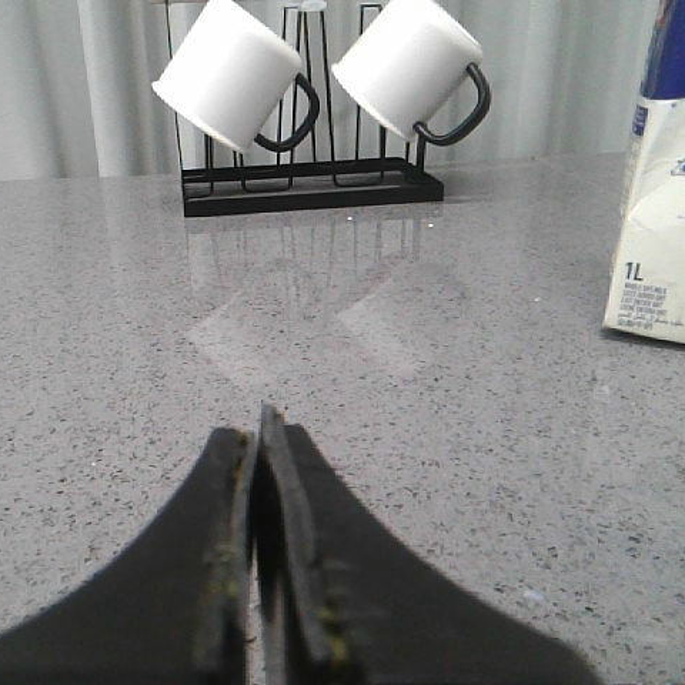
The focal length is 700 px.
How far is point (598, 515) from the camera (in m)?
0.235
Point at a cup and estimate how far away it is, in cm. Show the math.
Location: (230, 72)
Endpoints: (184, 41), (308, 132)
Apparent size = √((308 - 184)² + (132 - 41)²) = 154 px
Real size ≈ 12.2 cm
Distance from the camera = focal length · real size / apparent size = 700 · 12.2 / 154 = 55.5 cm
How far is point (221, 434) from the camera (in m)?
0.111
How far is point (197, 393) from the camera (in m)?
0.319
